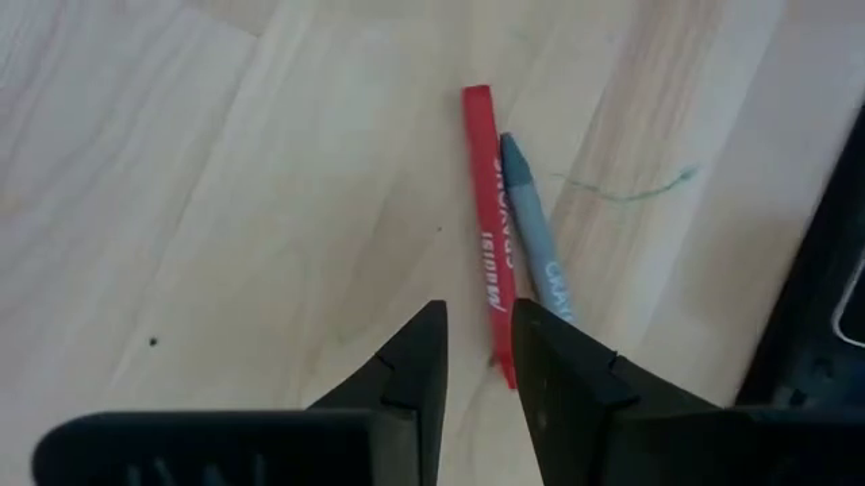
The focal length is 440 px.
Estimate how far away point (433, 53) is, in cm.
12.0
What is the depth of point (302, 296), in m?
0.118
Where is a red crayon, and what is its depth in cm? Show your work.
Position in the image: (481, 132)
Opposite edges: (476, 87), (514, 388)
Size in pixels = √((514 - 476)² + (388 - 87)²) = 303 px
Real size ≈ 8.7 cm
Distance from the camera = focal length × real size / size in pixels = 440 × 8.7 / 303 = 12.6 cm
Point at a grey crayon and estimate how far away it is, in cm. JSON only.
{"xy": [548, 276], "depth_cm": 12.6}
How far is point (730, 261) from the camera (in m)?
0.146
